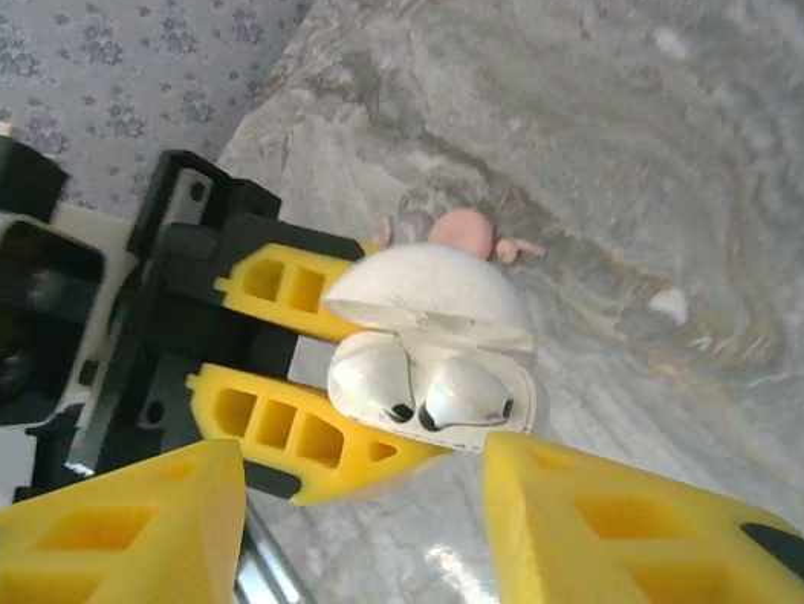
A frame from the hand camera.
- Starting at the charging case lid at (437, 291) in the picture, which horizontal direction leads toward the white fleck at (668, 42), right or left?
- Right
- Relative to the pink round disc, is a rightward gripper move in the camera view a move toward or away from it?
- Toward
- Which half of the photo, right or left, would you crop off to get rid of the white fleck?
- Right
- Suppose a depth sensor's output is colored so far things are bright and near things are dark. Which of the charging case lid or the white fleck shows up darker?
- The charging case lid
